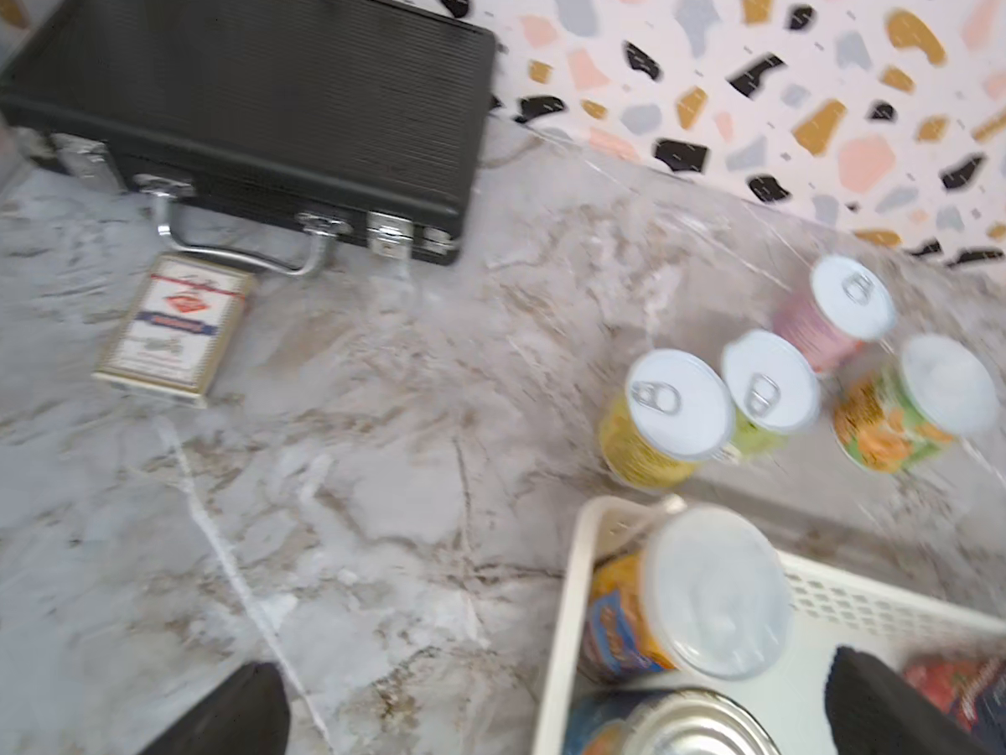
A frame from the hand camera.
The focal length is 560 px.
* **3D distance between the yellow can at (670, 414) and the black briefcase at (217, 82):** 373 mm
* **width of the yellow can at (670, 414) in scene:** 94 mm
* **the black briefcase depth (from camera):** 388 mm
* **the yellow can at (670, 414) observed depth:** 363 mm
